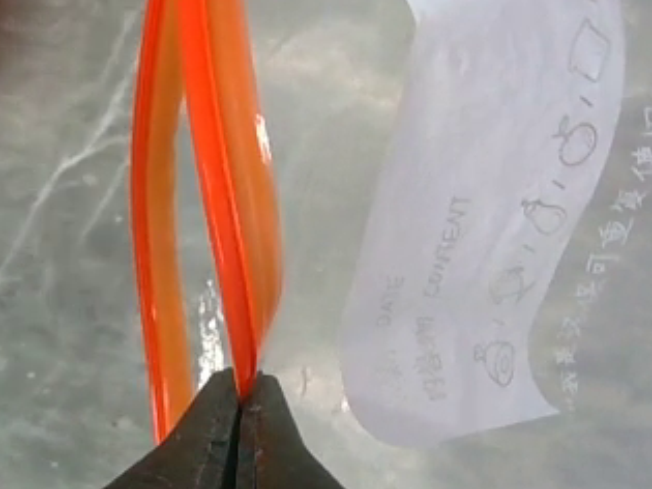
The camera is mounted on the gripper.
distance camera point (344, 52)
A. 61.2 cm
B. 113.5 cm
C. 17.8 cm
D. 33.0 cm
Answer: D
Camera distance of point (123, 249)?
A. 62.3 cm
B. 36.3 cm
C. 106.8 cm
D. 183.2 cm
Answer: B
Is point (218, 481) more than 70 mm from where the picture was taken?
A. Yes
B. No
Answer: A
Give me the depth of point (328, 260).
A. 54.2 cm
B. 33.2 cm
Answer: B
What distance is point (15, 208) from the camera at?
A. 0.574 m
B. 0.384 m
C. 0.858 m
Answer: B
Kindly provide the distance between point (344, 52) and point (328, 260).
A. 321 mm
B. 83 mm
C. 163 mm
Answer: B
